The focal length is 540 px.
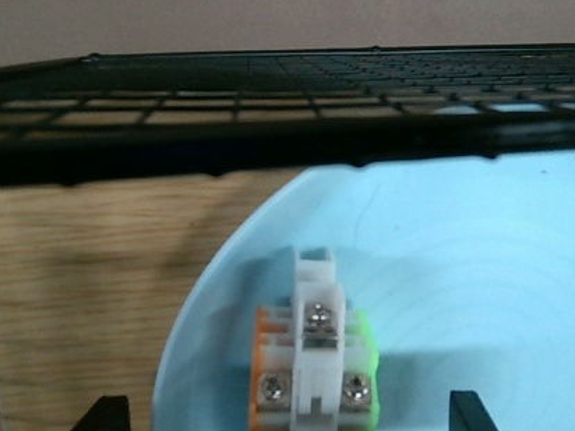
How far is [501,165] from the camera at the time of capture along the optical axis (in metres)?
0.144

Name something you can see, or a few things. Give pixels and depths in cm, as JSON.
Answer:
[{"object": "plate", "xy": [546, 321], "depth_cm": 16.1}]

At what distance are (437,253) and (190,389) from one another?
0.077m

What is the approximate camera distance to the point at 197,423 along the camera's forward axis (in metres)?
0.153

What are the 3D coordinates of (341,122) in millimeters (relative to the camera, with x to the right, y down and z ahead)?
(7, -11, 65)

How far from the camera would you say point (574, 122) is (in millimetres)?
71

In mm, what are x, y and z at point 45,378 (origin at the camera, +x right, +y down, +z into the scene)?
(-68, 46, 158)

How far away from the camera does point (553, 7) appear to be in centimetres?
28.8

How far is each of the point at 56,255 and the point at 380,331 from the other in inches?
3.60

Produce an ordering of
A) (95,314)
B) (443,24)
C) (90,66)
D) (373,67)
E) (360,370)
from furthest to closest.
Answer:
(443,24)
(90,66)
(373,67)
(95,314)
(360,370)

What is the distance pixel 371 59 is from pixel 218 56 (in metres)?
0.080

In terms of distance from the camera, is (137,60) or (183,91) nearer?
(183,91)

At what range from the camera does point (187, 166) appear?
6.6cm

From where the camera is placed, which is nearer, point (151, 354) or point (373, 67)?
point (151, 354)

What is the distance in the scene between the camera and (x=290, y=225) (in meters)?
0.141

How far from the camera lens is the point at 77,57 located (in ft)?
0.927

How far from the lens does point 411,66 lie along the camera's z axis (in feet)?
0.802

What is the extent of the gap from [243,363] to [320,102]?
0.076m
